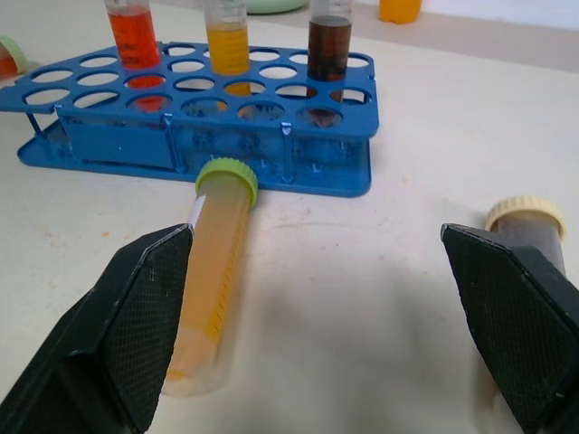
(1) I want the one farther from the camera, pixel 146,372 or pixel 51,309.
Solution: Looks like pixel 51,309.
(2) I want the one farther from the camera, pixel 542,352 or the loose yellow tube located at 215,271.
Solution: Looks like the loose yellow tube located at 215,271.
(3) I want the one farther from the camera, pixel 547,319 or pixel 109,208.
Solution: Looks like pixel 109,208.
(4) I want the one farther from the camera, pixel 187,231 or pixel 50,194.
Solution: Looks like pixel 50,194.
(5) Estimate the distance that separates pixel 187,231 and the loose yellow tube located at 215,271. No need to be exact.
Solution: That's roughly 2 inches.
